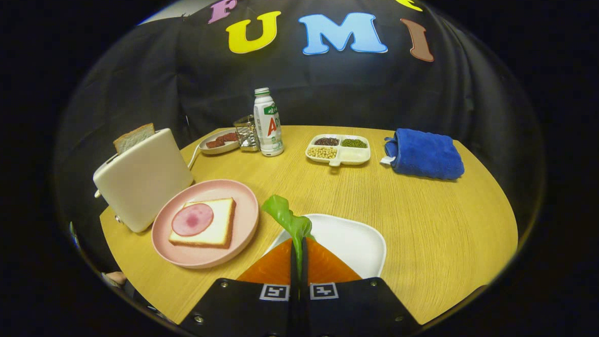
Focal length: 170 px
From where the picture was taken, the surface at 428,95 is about 47.6 centimetres away.
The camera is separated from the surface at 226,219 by 22.3 centimetres.
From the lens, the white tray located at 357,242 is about 19.2 centimetres away.
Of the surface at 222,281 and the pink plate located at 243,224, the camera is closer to the surface at 222,281.
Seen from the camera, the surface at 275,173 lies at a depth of 37.7 centimetres.
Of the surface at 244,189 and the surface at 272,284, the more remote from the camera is the surface at 244,189.
